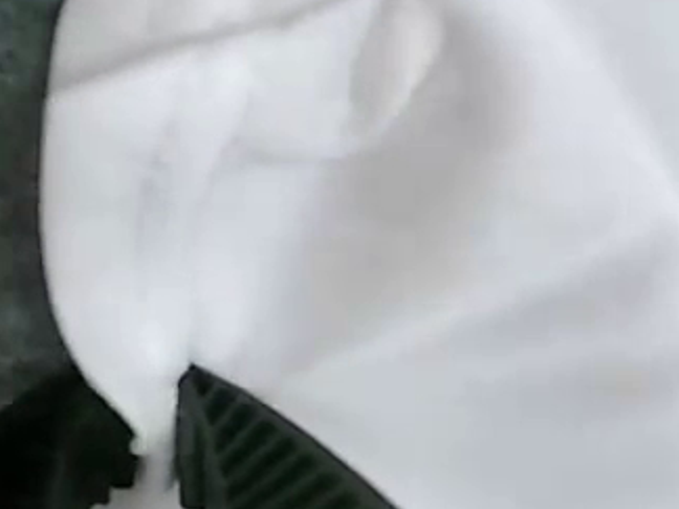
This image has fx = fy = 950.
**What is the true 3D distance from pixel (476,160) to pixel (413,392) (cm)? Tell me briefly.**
Around 3.3 centimetres.

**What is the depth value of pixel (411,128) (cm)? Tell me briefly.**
Around 10.5 centimetres.

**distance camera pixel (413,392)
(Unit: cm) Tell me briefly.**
Estimated at 12.4 centimetres.

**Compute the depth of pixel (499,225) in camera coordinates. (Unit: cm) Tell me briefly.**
Approximately 11.1 centimetres.

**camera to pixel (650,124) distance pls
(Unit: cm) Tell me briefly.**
It's roughly 10.7 centimetres from the lens.

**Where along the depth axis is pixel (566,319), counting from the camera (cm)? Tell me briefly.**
Pixel (566,319) sits about 12.0 centimetres away.

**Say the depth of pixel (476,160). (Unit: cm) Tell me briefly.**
Estimated at 10.7 centimetres.

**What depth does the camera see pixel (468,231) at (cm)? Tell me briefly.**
Close to 11.1 centimetres.

